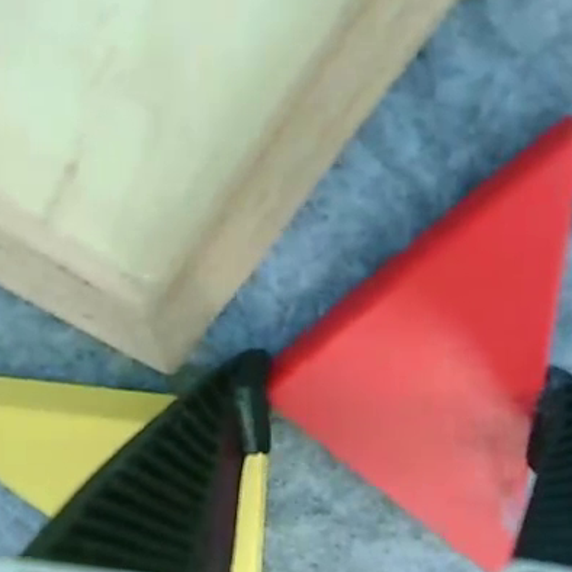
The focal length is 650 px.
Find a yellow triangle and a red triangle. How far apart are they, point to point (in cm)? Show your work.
Yellow triangle: at (41, 436), depth ≈ 11.8 cm
Red triangle: at (418, 378), depth ≈ 10.5 cm
Offset in the image plane ≈ 6.7 cm
Depth offset = 11.8 − 10.5 = 1.3 cm
Straight-line distance = √(offset in the image plane² + depth offset²) = √(6.7² + 1.3²) = 6.8 cm
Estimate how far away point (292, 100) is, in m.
0.091
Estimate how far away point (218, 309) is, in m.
0.104
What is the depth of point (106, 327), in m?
0.105
